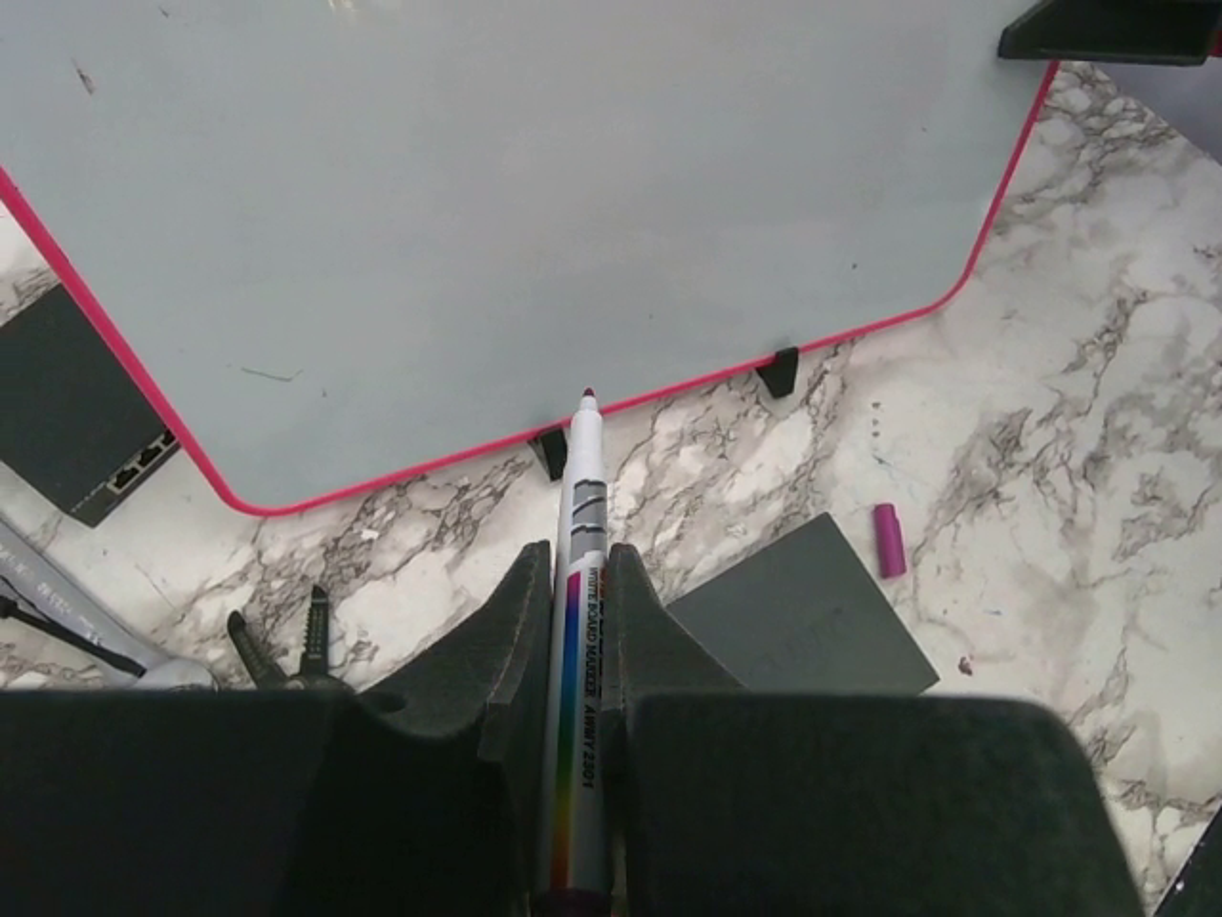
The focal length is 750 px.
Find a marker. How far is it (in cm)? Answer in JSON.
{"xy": [575, 854], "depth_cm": 9.8}
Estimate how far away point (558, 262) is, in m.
0.313
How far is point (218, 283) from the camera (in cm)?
25.7
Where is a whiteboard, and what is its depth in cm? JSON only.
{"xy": [363, 234], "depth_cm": 26.6}
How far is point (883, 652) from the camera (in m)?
0.369
